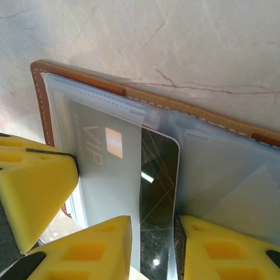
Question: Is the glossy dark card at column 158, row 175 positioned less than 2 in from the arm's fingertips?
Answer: Yes

